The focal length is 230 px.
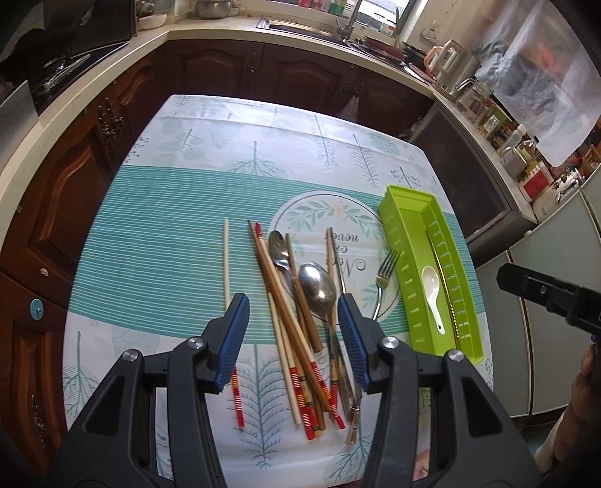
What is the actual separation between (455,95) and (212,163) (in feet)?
3.627

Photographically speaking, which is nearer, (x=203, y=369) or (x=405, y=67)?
(x=203, y=369)

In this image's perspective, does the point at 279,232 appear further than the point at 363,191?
No

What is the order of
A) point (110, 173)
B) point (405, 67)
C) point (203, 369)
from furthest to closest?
point (405, 67), point (110, 173), point (203, 369)

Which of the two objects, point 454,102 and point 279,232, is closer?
point 279,232

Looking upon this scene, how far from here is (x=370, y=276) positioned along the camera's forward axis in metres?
0.295

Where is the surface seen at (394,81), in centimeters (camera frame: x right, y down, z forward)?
(40.5, -62.1, 71.0)

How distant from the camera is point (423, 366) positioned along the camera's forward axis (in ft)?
0.216

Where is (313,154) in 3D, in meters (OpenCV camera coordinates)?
(0.034, -0.144, 0.392)

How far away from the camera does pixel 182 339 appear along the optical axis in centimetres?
19.8

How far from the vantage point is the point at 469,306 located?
0.266 m

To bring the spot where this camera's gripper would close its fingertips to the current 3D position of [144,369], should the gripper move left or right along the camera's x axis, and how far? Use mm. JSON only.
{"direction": "left", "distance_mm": 55}

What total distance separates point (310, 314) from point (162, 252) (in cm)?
18.2

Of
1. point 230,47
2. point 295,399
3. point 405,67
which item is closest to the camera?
point 295,399

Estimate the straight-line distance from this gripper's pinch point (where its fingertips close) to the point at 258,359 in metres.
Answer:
0.126

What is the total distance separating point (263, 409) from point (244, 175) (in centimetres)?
30.3

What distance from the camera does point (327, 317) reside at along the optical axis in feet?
0.818

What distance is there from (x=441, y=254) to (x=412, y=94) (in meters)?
0.801

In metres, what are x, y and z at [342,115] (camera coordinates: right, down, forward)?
(0.200, -0.494, 0.846)

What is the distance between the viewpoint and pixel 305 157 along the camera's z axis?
38.2cm

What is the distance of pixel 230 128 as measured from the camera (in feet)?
1.226

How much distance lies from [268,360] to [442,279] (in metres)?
0.300

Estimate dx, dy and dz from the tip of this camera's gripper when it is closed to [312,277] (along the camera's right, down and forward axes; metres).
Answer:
(0.021, 0.014, 0.131)

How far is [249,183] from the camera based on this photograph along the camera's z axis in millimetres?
320

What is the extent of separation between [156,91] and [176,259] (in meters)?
0.706

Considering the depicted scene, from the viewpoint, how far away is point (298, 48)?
59.6cm

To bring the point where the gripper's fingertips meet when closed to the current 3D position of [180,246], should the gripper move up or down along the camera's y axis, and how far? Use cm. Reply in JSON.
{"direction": "up", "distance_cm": 2.2}
